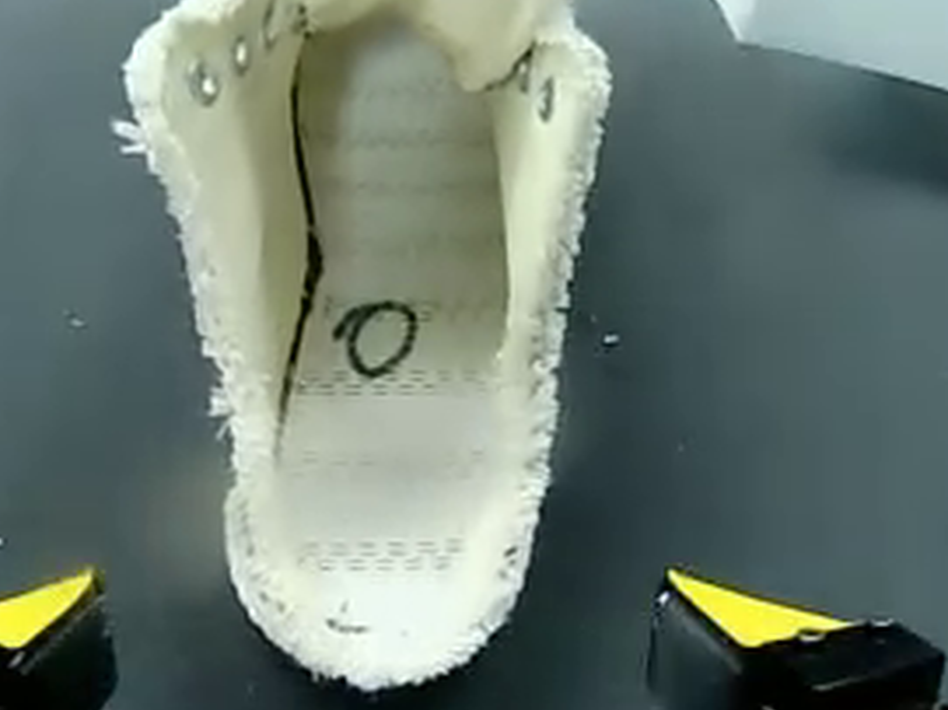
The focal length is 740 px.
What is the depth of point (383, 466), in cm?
19.1
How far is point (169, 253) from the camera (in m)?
0.23
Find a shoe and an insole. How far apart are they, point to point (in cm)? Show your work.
Shoe: at (365, 131), depth ≈ 25.1 cm
Insole: at (390, 452), depth ≈ 19.3 cm
Difference across the image ≈ 10.2 cm
Depth difference = 25.1 − 19.3 = 5.8 cm
Straight-line distance = √(difference across the image² + depth difference²) = √(10.2² + 5.8²) = 11.7 cm
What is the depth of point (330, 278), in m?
0.22
